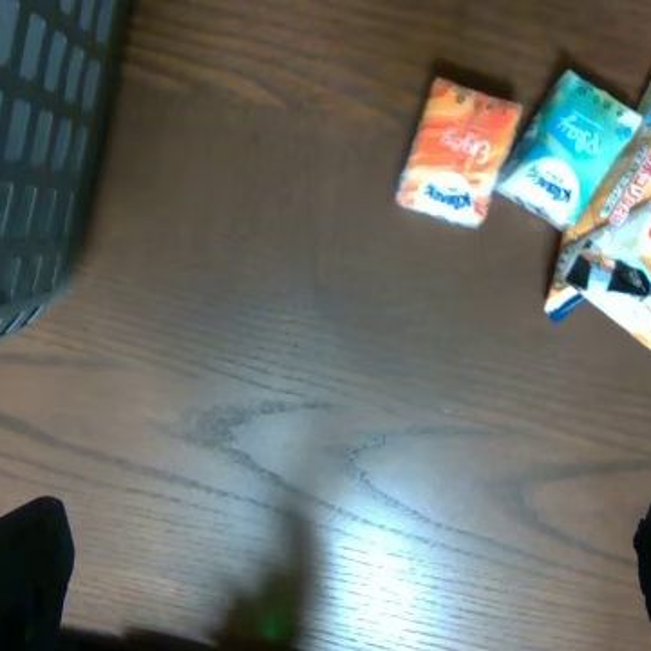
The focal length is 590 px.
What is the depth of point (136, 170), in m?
0.37
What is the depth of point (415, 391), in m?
0.38
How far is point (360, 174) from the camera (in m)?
0.37
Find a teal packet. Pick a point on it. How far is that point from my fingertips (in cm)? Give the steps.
Where the fingertips would meet: pixel (343, 534), depth ≈ 9.5 cm
Teal packet: pixel (583, 129), depth ≈ 32.5 cm
Ahead = object depth - fingertip depth = 32.5 - 9.5 = 23.0 cm
Right of the fingertips ≈ 13.1 cm
Down from the fingertips ≈ -14.3 cm
Total distance = √(ahead² + right² + down²) = √(23.0² + 13.1² + (-14.3)²) = 30.1 cm
